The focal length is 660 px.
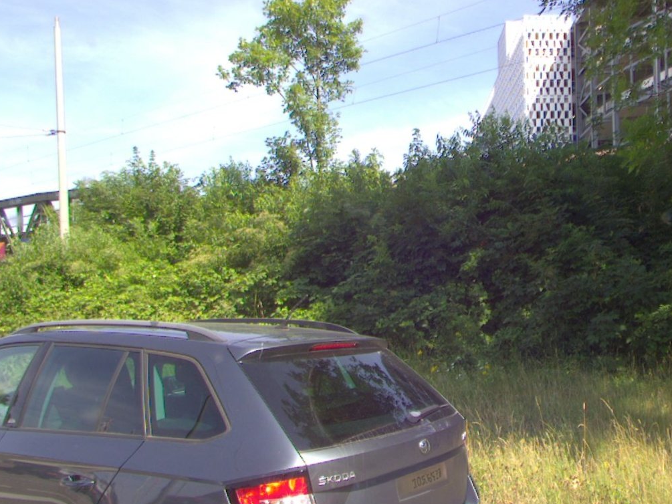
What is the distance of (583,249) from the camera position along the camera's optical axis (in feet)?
34.7

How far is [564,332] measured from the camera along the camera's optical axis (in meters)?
9.75

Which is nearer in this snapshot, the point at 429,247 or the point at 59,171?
the point at 429,247

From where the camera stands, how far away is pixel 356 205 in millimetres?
12963

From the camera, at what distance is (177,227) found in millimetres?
23811

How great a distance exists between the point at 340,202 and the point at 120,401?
10.8m

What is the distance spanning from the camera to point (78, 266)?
1729 centimetres

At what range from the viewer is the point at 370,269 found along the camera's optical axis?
39.4 feet

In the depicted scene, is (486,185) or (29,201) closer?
(486,185)

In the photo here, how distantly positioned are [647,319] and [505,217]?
4447 mm

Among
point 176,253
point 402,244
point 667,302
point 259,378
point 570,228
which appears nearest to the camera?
point 259,378

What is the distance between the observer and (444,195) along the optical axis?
1318 centimetres

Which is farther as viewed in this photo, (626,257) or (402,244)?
(402,244)

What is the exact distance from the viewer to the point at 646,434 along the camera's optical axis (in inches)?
249

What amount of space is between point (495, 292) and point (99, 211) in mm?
21158

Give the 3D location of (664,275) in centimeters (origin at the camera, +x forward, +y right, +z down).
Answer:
(1069, 564, 35)

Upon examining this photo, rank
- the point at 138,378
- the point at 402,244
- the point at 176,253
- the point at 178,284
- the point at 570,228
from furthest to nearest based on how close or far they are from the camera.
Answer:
the point at 176,253 > the point at 178,284 > the point at 402,244 > the point at 570,228 > the point at 138,378

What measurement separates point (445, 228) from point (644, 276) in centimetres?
333

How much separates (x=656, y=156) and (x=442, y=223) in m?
5.51

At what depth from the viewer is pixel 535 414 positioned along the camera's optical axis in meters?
7.44

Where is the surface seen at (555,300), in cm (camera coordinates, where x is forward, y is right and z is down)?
(992, 344, 71)

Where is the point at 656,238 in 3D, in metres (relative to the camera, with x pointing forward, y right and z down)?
(11.52, 5.89, -0.27)

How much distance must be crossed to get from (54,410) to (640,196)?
42.3ft
